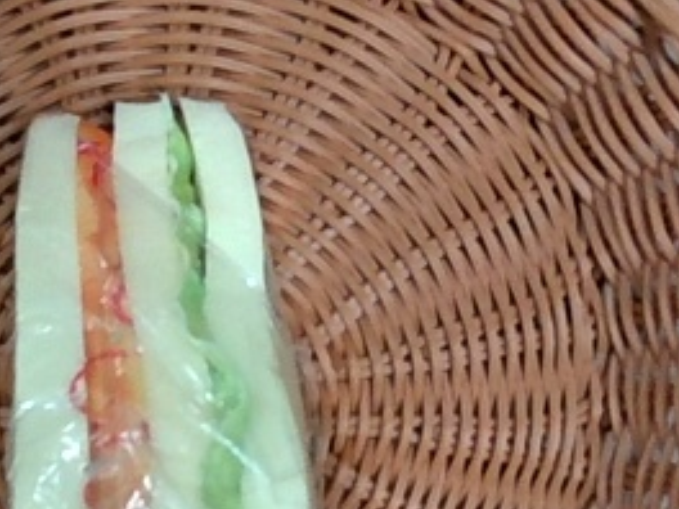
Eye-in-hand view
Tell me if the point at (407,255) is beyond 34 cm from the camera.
No
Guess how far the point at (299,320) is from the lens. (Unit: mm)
245 mm
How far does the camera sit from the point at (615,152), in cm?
23.4 cm
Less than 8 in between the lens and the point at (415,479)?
No
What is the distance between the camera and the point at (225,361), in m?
0.178 m
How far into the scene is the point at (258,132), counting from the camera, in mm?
243 mm
